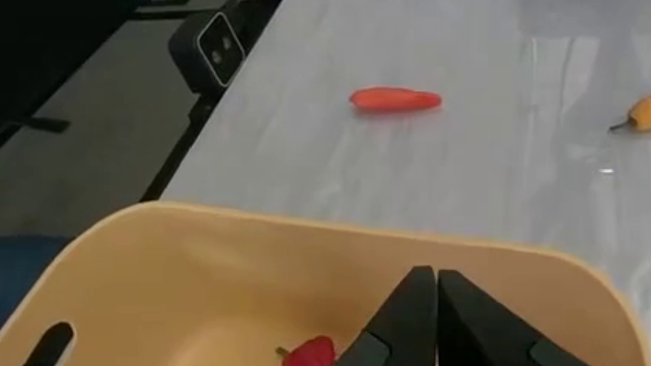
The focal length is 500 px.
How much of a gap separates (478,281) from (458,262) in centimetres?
1.1

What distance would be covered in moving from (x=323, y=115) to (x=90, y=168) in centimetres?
160.5

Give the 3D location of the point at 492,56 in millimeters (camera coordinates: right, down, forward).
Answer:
(119, -90, 351)

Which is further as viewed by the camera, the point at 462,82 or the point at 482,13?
the point at 482,13

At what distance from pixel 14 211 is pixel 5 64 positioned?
635 mm

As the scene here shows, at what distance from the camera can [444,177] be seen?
290 millimetres

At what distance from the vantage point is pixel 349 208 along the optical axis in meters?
0.292

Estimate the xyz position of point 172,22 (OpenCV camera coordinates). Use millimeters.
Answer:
(-657, -700, 2322)

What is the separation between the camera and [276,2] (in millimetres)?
478

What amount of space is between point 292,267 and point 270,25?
0.295 meters

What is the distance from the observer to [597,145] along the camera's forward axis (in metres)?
0.276

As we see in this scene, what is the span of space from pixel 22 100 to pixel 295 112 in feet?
6.800

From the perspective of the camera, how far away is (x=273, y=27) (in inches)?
17.35

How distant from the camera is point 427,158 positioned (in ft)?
0.991

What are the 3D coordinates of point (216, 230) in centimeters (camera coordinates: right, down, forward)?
(-4.2, 1.9, 20.4)

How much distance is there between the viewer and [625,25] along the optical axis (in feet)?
1.113

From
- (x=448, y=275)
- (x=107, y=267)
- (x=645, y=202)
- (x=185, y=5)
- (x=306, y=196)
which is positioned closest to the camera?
(x=448, y=275)

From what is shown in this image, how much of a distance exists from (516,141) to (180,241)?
198mm

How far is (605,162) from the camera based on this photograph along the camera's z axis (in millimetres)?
268

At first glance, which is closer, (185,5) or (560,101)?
(560,101)

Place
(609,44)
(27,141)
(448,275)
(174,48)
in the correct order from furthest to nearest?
(27,141)
(174,48)
(609,44)
(448,275)

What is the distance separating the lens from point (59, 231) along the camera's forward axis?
1595 millimetres

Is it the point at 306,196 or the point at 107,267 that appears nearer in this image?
the point at 107,267
